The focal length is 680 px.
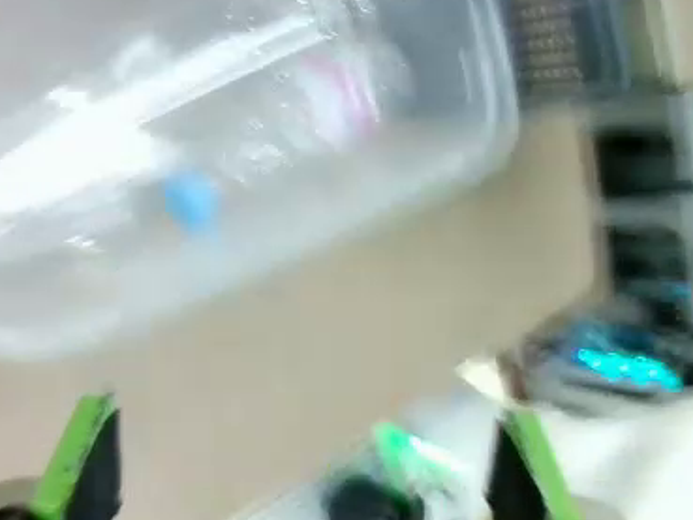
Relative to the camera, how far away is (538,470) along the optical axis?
0.118m

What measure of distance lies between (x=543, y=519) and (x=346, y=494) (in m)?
0.731

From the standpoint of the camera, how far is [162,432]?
0.497 meters

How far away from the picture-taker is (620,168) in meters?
1.863

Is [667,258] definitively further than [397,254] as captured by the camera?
Yes

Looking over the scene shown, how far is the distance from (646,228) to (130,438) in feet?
5.621

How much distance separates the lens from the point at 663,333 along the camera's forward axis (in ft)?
5.970

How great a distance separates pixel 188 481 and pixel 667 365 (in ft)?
6.357

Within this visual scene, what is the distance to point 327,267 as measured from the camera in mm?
590

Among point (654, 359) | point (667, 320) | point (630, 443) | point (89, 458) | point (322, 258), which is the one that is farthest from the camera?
point (654, 359)

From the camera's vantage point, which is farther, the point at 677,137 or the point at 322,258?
the point at 677,137

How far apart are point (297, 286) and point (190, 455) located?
0.543 ft

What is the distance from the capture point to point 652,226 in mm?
1827

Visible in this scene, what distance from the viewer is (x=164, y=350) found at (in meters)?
0.494

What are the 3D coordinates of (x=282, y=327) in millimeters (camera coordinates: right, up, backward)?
(-53, -56, -564)

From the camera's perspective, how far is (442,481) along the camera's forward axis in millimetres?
831

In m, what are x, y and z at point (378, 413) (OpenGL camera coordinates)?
(0.032, -0.147, -0.643)

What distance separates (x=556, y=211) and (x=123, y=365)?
56.5 centimetres

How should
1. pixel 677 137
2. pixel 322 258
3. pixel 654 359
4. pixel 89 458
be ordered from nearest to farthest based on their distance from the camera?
1. pixel 89 458
2. pixel 322 258
3. pixel 677 137
4. pixel 654 359

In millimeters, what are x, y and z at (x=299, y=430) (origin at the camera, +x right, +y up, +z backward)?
(-39, -150, -583)

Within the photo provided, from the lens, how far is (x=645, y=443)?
683 millimetres

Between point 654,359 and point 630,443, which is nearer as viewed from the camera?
point 630,443

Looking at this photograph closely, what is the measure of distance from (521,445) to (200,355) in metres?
0.418
